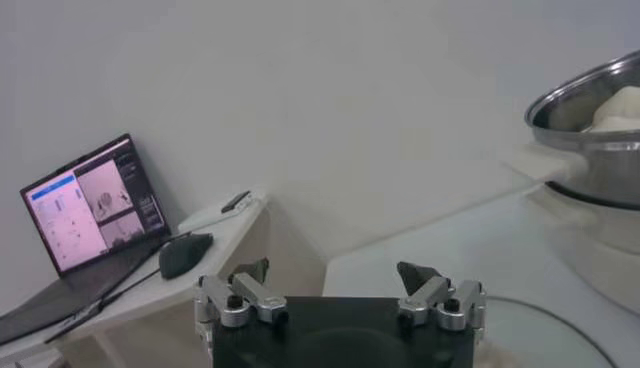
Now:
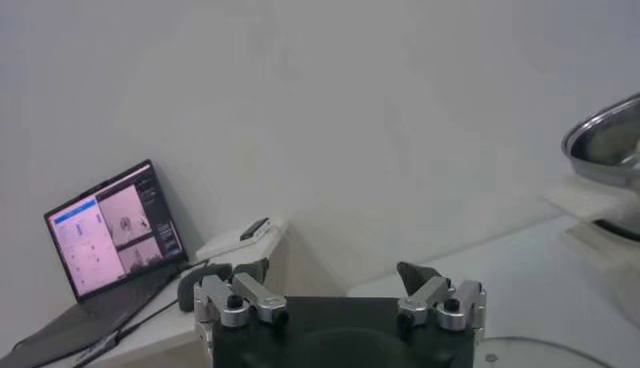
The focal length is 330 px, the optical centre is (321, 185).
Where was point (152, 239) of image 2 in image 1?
[133, 214]
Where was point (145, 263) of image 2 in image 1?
[127, 238]
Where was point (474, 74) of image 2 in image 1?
[450, 48]
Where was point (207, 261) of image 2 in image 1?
[189, 233]
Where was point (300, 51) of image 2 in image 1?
[279, 23]
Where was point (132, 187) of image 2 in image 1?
[111, 162]
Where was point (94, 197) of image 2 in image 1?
[72, 172]
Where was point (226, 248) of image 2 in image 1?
[208, 221]
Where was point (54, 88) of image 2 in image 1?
[23, 58]
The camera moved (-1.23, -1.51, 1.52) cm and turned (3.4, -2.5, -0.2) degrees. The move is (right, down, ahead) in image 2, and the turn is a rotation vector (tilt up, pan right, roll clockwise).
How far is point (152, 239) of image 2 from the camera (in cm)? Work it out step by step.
Match in image 1: (133, 214)
Lens distortion: small
Corrected for the turn = (133, 214) rotated by (-3.4, 2.5, 0.2) degrees = (150, 232)
Disparity in y = 232 - 239 = -7 px, too small to triangulate
Estimated depth ≈ 75.2 cm
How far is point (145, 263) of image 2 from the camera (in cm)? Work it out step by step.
Match in image 1: (127, 238)
Lens distortion: small
Corrected for the turn = (127, 238) rotated by (-3.4, 2.5, 0.2) degrees = (144, 256)
Disparity in y = 256 - 263 = -7 px, too small to triangulate
Estimated depth ≈ 76.4 cm
